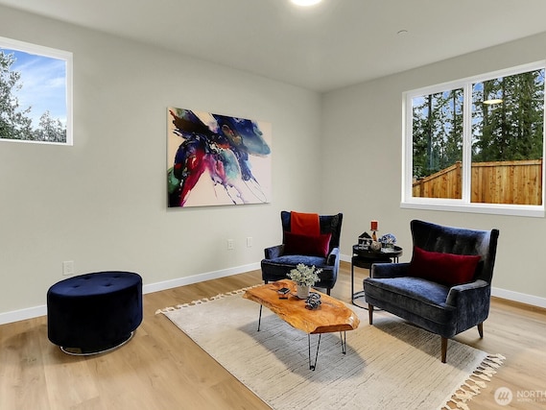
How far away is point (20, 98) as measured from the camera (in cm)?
307

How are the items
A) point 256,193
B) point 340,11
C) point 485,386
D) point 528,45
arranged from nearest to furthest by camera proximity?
1. point 485,386
2. point 340,11
3. point 528,45
4. point 256,193

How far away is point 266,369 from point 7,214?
260cm

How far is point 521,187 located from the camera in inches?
142

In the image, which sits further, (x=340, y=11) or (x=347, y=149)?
(x=347, y=149)

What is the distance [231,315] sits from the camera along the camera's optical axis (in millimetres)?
3152

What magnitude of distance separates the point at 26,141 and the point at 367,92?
4235 mm

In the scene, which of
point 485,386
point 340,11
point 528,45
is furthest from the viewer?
point 528,45

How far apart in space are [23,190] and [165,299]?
66.5 inches

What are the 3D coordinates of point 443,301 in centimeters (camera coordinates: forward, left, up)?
(238, -123, -69)

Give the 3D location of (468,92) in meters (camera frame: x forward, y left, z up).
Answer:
(3.96, -2.35, 1.35)

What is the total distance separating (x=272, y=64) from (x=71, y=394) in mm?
3884

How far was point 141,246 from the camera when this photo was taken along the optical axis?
372 centimetres

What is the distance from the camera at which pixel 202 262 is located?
4234 mm

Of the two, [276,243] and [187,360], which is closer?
[187,360]

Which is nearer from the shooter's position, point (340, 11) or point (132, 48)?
point (340, 11)

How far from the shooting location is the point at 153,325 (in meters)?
2.96

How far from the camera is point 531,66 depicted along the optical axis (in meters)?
3.45

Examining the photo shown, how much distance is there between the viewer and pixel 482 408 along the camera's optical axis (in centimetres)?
188

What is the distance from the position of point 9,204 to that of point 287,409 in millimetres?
2874

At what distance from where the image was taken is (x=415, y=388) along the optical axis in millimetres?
2052

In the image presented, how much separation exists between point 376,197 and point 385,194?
0.15 m

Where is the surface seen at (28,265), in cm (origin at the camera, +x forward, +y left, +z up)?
(305, 224, -55)
